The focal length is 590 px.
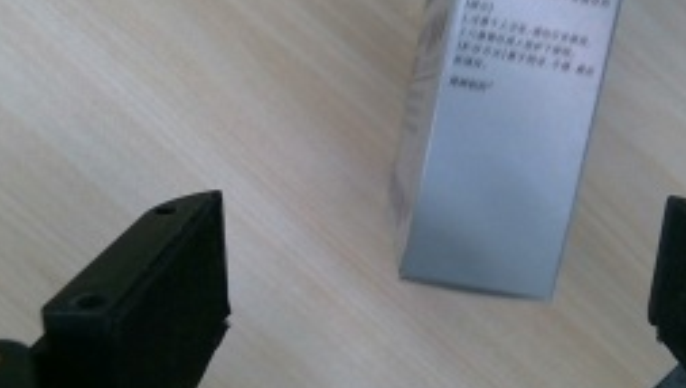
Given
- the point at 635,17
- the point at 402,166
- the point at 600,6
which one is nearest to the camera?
the point at 600,6

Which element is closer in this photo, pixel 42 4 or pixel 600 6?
pixel 600 6

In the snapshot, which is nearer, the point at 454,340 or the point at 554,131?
the point at 554,131

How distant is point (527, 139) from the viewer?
0.124 meters

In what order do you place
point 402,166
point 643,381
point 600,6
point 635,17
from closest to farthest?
point 600,6 → point 402,166 → point 635,17 → point 643,381

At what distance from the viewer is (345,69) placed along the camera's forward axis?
0.209 meters

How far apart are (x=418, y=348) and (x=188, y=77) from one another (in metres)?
0.132

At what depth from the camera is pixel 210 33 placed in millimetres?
208

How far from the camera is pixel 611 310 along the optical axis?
0.220m

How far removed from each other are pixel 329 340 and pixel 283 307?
0.022m

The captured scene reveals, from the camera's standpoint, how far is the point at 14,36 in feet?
0.694

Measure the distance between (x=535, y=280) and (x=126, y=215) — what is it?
0.502 ft

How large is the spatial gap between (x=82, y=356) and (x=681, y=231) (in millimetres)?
82

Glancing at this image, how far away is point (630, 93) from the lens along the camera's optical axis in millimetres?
206

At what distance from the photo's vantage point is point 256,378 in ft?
0.758

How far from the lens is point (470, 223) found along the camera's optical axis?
12.8 centimetres

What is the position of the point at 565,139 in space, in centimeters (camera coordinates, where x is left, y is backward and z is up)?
(-4.8, -12.4, 1.2)

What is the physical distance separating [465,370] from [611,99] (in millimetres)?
116

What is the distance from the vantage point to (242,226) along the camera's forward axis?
220mm

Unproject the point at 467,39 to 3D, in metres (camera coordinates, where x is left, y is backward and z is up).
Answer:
(-0.026, -0.121, 0.032)

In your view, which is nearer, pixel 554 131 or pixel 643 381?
pixel 554 131

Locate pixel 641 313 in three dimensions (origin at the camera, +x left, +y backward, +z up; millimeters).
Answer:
(-115, -220, -46)
